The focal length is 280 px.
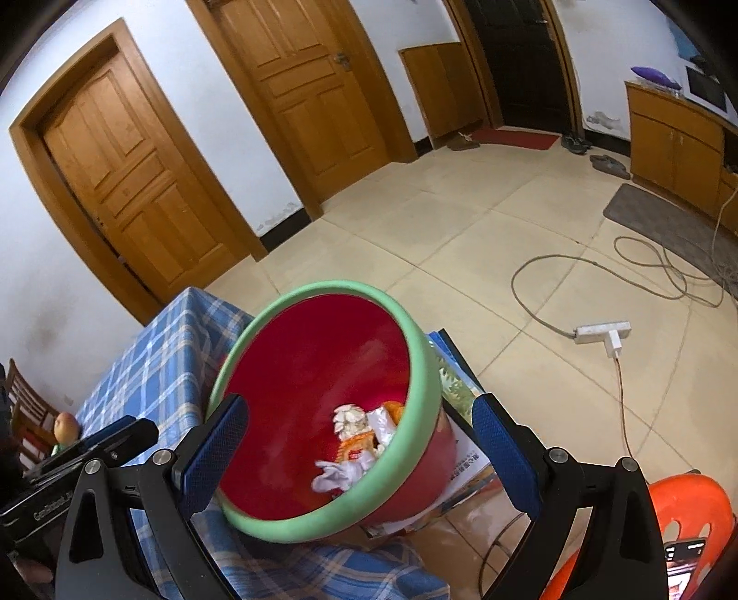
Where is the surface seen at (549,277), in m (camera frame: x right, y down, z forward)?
(0.624, -0.129, 0.804)

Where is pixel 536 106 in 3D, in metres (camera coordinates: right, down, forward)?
(1.415, -1.707, 1.525)

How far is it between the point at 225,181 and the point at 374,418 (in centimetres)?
157.4

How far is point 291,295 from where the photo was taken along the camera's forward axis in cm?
30.5

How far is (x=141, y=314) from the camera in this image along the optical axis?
4.753 feet

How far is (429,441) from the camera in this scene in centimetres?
17.0

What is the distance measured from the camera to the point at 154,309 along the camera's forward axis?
1.61 meters

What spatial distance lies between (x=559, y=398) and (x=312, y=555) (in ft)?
2.11

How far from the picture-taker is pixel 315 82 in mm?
1459

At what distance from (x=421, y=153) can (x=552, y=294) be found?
1.71 meters

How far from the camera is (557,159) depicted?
4.223 feet

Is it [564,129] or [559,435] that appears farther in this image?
[564,129]

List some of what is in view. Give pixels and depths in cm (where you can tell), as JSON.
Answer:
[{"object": "power strip", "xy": [602, 333], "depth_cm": 56.1}, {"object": "orange plastic stool", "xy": [687, 513]}]

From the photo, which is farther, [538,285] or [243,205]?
[243,205]

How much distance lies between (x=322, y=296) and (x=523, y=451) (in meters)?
0.25

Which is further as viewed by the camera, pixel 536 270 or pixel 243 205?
pixel 243 205

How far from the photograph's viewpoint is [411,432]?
157 millimetres

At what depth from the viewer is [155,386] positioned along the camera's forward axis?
0.28 metres
